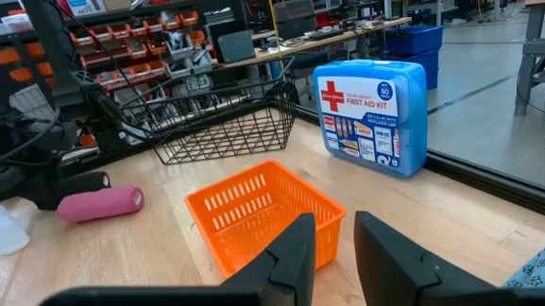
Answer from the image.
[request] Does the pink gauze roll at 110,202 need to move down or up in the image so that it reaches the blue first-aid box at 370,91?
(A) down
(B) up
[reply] B
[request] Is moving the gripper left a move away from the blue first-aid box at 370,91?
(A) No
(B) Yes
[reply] B
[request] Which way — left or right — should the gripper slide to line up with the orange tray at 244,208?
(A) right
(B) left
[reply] B
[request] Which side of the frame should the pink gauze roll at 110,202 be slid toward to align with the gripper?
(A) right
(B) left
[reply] A
